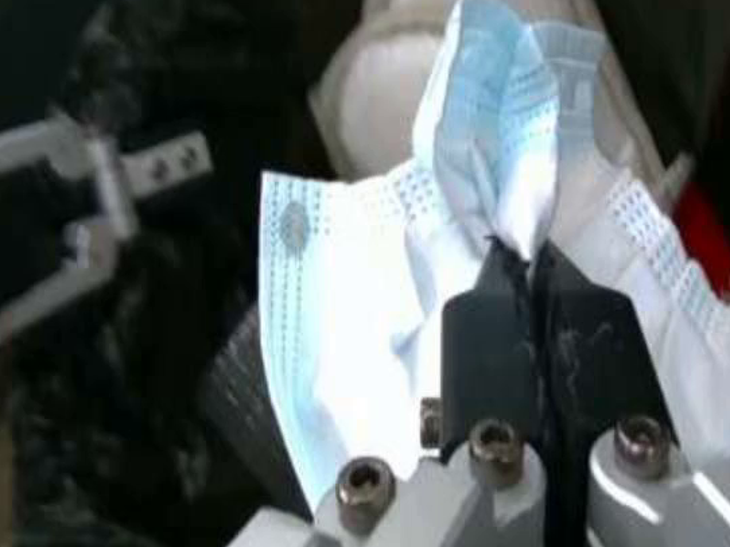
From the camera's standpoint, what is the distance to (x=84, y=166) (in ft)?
0.756

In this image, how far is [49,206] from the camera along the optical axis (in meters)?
0.227

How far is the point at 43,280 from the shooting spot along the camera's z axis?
0.230m

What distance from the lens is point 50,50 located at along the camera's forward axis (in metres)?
0.556

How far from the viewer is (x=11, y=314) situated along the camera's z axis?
225mm

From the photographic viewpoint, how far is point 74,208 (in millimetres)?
233

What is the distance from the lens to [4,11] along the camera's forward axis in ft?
1.740

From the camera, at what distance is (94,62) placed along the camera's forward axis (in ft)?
0.745
